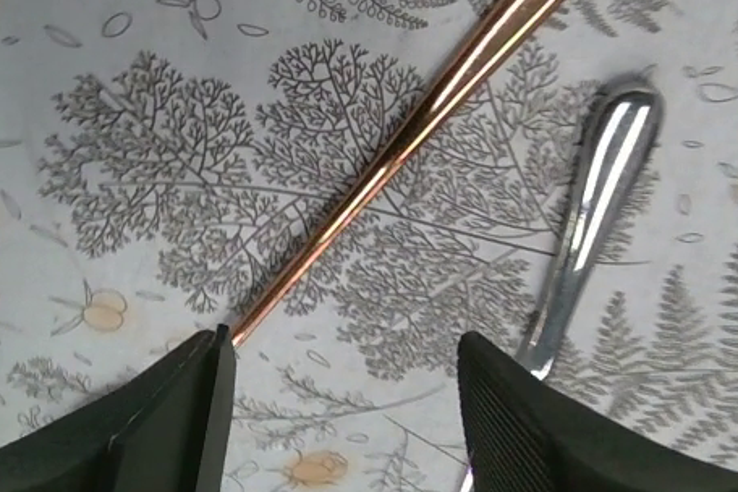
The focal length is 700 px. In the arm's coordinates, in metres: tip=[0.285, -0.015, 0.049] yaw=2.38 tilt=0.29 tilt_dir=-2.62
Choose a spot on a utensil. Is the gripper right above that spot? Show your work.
Utensil: pixel (622, 125)
Where the gripper would land: (329, 236)
Error right in the image ≈ 0.070 m
Error up in the image ≈ 0.031 m
Image right, in the arm's axes = (cos(yaw), sin(yaw)) = (cos(2.38), sin(2.38)) = (-0.724, 0.690)
Image up, in the arm's axes = (-sin(yaw), cos(yaw)) = (-0.690, -0.724)
Move = error right × image right + error up × image up = 0.070 × (-0.724, 0.690) + 0.031 × (-0.690, -0.724) = (-0.072, 0.026) m
New position = tip + move = (0.285, -0.015) + (-0.072, 0.026) = (0.213, 0.011) m
Length of the move = √((-0.072)² + 0.026²) = 0.077 m
Lined up (within 0.02 m)? 0.077 ≥ 0.02, so no
